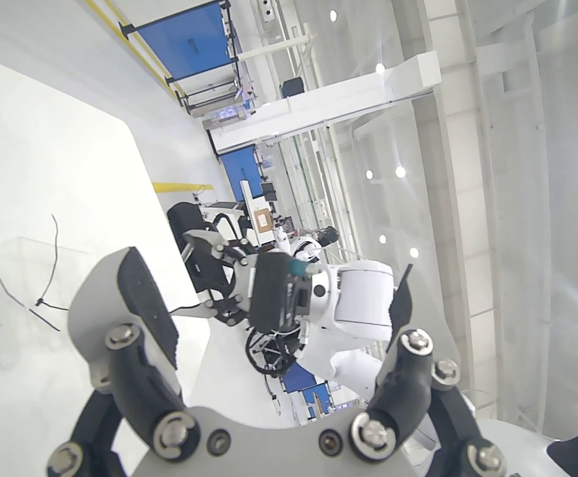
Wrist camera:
Query: Pick the farther one: pixel (69, 256) or pixel (123, 105). Answer in a sentence.
Result: Pixel (123, 105) is further away.
Query: How far does pixel (262, 115) lie from the point of view of this shot? I need it in meters. Tell me briefly.
Result: About 4.58 metres.
Query: Give me the range from the camera to pixel (234, 163). I need it in meters. Tell me briefly.
Result: Roughly 5.55 metres.
Query: Depth estimate for pixel (563, 219), please. I need it in meters. Tell me briefly.
Result: 2.81 metres.
Query: Say how far pixel (69, 256) is from pixel (234, 163). I need it in meters. Tell me briefly.
Result: 5.53 metres
Query: the depth at pixel (520, 289)? I need it in meters. Answer in a sentence.
Result: It's 3.63 metres away.
Query: Under 4 metres from the camera, pixel (178, 24)? True or false?
Result: True.
